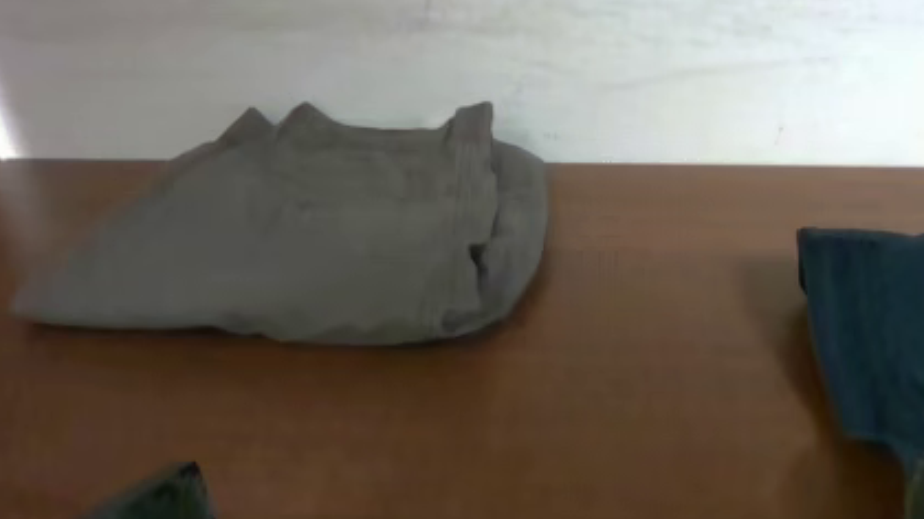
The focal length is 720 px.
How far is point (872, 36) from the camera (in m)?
0.57
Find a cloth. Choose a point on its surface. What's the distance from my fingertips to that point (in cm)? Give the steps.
Where the fingertips would meet: at (557, 495), depth: about 9.5 cm
Cloth: at (324, 232), depth: about 47.2 cm
Forward = object depth - fingertip depth = 47.2 - 9.5 = 37.7 cm
Right of the fingertips: about -15.8 cm
Down from the fingertips: about -4.1 cm
Total distance = sqrt(forward^2 + right^2 + down^2) = sqrt(37.7^2 + (-15.8)^2 + (-4.1)^2) = 41.1 cm
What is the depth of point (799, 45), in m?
0.58
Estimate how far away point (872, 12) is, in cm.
56.1
